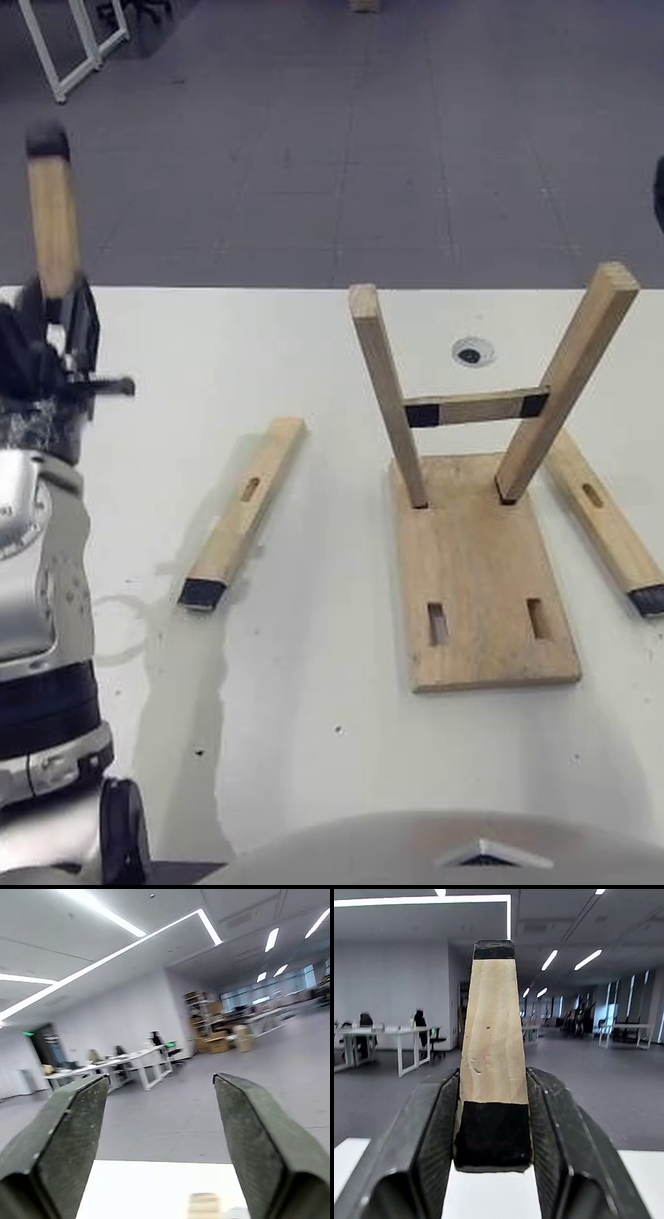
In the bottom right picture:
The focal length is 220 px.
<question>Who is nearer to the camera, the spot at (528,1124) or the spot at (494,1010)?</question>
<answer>The spot at (528,1124).</answer>
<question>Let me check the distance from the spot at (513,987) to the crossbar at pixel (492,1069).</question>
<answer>Approximately 4.5 centimetres.</answer>
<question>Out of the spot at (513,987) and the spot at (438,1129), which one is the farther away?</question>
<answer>The spot at (513,987).</answer>
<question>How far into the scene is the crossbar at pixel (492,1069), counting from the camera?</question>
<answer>Approximately 9.2 centimetres.</answer>
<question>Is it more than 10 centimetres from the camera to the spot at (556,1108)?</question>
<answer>No.</answer>
